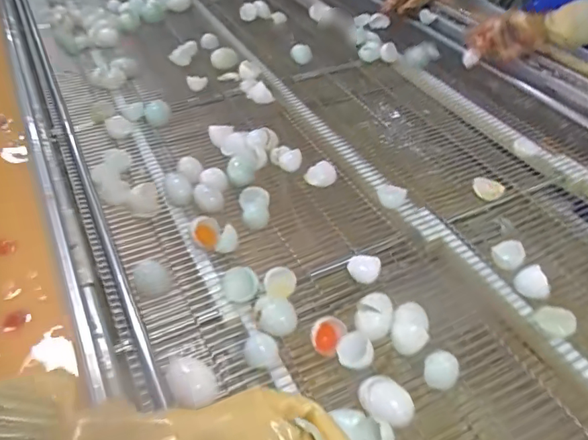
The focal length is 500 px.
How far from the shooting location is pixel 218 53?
110.8 centimetres

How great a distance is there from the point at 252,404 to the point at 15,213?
3.966 feet

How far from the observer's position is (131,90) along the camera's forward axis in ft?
3.495

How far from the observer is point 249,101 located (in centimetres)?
103.3

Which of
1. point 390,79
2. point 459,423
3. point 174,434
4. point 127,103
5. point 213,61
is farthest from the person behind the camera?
point 390,79

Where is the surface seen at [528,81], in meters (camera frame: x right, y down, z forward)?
(0.507, -0.300, 1.075)

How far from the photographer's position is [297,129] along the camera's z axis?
103.8 cm

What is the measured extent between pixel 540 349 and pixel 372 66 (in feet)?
2.547

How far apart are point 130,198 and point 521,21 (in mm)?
824

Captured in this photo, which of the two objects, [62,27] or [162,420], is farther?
[62,27]

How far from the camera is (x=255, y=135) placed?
2.866 ft

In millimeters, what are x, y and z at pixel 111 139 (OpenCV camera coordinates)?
(-335, -149, 914)

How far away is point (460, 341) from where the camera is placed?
62.9 centimetres

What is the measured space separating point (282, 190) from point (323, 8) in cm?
75.8

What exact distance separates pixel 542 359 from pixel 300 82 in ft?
2.505

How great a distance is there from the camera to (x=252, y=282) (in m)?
0.661

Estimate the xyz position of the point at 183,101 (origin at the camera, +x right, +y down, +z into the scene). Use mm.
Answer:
(-230, -247, 1036)

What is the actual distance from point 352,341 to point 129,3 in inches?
40.99

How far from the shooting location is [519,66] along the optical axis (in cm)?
106.6

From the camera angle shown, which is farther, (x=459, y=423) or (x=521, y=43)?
(x=521, y=43)

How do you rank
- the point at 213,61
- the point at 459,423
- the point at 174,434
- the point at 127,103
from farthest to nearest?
the point at 213,61
the point at 127,103
the point at 459,423
the point at 174,434

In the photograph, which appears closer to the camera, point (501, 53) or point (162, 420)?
point (162, 420)

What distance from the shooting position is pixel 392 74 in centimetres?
121.0
